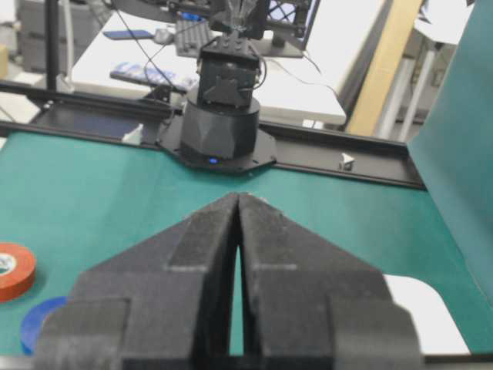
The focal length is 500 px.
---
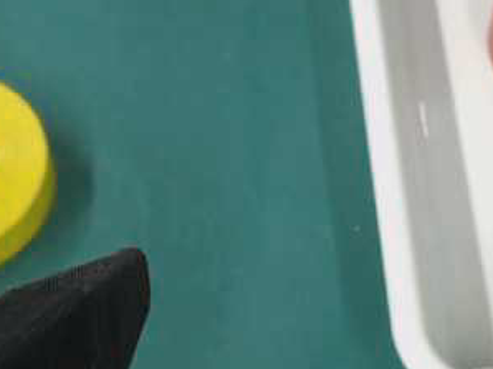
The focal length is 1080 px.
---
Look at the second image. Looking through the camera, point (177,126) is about 0.39 meters away.
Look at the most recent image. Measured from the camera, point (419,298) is 0.32 meters away.
